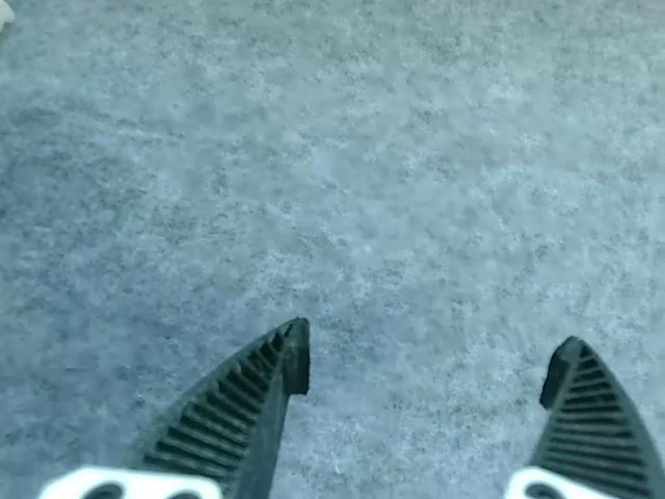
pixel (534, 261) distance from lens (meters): 0.18
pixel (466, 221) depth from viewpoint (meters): 0.18
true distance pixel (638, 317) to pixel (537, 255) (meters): 0.04
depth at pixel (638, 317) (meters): 0.18
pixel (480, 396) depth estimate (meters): 0.16
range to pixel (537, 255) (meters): 0.18
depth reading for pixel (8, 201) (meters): 0.17
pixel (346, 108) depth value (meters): 0.19
